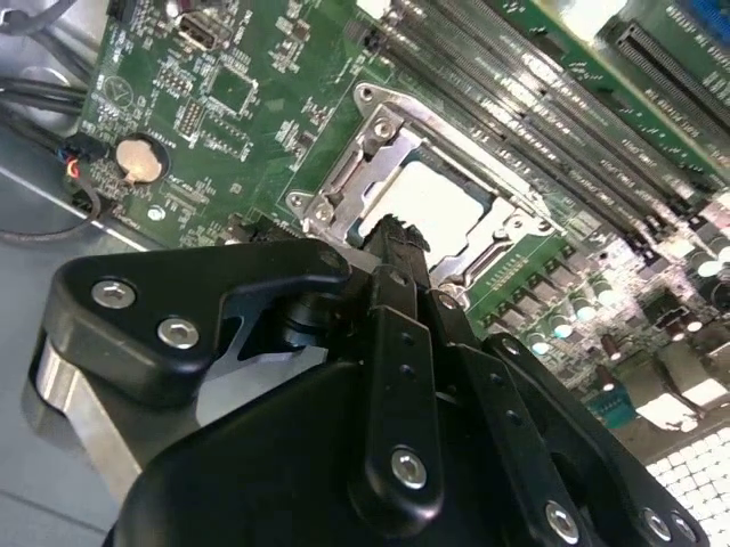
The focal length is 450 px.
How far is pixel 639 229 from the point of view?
0.613 feet

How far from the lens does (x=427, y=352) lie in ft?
0.30

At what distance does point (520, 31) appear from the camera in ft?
0.49

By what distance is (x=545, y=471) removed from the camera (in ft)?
0.24

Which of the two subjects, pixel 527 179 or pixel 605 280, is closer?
pixel 527 179

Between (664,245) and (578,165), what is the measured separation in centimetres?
4.7

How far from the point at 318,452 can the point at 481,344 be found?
0.07 m

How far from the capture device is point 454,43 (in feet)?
0.52

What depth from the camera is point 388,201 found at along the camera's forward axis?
19.0cm

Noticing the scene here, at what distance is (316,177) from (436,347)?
4.38 inches

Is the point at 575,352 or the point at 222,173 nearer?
the point at 222,173

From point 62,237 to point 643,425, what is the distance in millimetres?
291

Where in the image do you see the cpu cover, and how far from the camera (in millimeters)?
(376, 136), 176 millimeters

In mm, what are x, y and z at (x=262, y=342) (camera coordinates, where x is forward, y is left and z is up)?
(105, 23, -16)

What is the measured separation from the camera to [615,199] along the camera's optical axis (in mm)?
183

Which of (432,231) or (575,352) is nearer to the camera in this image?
(432,231)

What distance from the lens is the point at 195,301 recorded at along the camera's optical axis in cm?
7.8

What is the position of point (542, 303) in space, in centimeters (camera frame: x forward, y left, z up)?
(21.6, -8.6, -1.5)
